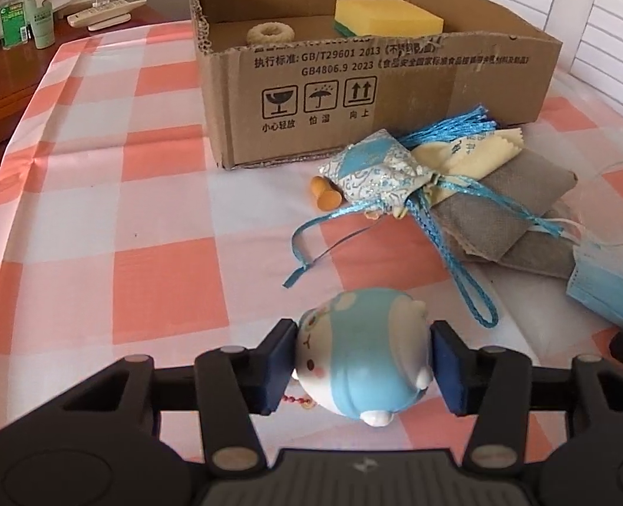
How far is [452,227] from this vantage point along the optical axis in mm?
208

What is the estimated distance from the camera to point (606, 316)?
0.18 m

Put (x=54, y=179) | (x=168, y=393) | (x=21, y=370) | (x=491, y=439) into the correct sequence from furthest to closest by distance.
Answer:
(x=54, y=179) > (x=21, y=370) > (x=168, y=393) > (x=491, y=439)

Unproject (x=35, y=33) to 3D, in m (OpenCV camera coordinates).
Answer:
(-0.431, -0.317, 0.507)

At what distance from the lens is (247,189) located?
250 mm

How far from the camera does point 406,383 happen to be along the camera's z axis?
0.402 feet

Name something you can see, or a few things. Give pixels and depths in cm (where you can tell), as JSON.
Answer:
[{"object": "yellow cloth", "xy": [476, 151], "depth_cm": 20.6}, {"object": "yellow sponge", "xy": [386, 15], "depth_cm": 33.1}, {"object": "blue patterned pouch", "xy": [382, 171], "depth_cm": 21.5}, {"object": "cardboard box", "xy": [369, 89], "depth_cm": 24.2}, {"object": "beige ring", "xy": [270, 35]}]

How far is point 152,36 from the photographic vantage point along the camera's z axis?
0.40 metres

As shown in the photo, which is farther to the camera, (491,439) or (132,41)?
(132,41)

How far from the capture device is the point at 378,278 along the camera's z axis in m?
0.21

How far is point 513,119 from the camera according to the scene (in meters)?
0.30

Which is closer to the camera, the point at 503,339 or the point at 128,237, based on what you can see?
the point at 503,339

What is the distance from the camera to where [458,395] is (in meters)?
0.10

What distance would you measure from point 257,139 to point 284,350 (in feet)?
0.51

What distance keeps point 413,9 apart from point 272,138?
0.711 feet

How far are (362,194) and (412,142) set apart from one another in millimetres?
69

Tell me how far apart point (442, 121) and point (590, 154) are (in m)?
0.14

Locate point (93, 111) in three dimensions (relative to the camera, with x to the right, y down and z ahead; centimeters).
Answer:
(-17.3, -10.6, 30.0)
